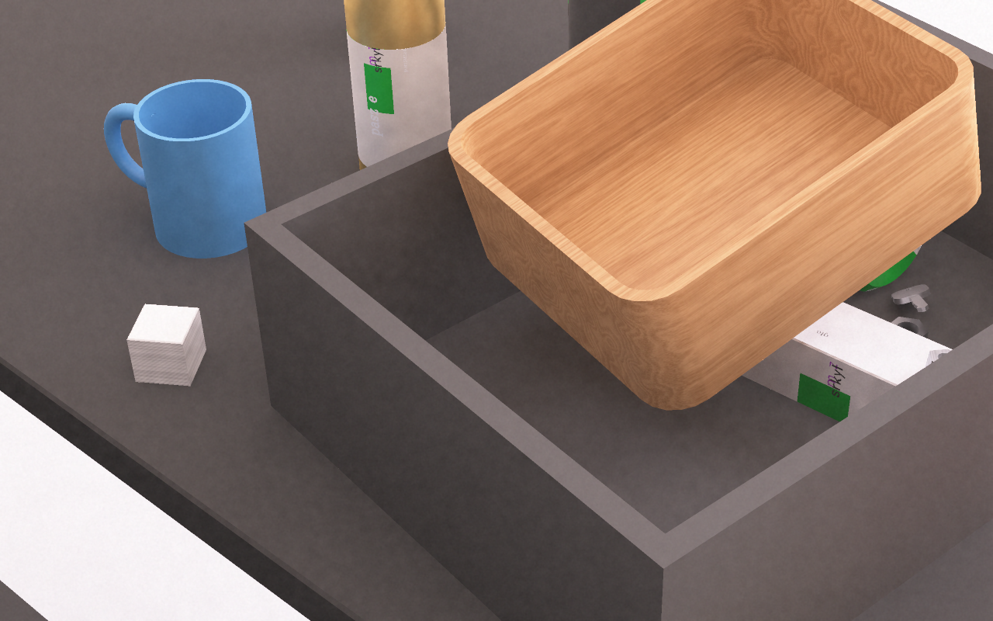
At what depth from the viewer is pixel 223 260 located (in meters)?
1.019

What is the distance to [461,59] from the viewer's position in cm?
119.5

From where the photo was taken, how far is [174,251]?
1025 millimetres

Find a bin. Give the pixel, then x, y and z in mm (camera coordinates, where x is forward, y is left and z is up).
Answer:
(710,163), at (903, -113, 77)

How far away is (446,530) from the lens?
801 millimetres

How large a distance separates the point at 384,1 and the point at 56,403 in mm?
293

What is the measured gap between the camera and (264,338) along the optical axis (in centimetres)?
88.3

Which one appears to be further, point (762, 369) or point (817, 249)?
point (762, 369)

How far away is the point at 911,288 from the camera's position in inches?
37.95

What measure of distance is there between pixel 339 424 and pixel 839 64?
0.319 m

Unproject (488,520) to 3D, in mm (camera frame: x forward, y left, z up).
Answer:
(761, 4, -93)

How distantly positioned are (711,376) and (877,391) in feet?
0.374

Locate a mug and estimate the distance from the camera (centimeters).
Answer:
[194, 171], 98.2 centimeters

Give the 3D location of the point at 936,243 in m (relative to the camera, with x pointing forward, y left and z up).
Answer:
(1.007, -0.258, 0.039)

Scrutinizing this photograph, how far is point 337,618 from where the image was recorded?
0.811 metres

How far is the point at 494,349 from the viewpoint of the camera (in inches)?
37.10

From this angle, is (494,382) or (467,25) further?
(467,25)

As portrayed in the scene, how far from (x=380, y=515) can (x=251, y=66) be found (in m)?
0.454

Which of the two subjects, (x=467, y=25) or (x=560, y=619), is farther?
(x=467, y=25)
